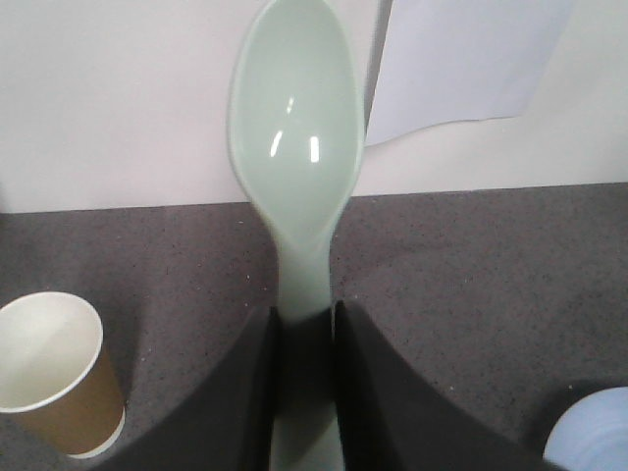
- Which one's further back, the spot at pixel column 284, row 38 or the spot at pixel column 369, row 328?
- the spot at pixel column 284, row 38
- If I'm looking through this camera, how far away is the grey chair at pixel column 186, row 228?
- No grey chair in view, so I can't say.
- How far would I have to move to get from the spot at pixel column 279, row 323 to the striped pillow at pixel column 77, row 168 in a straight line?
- I can't find the striped pillow in this picture.
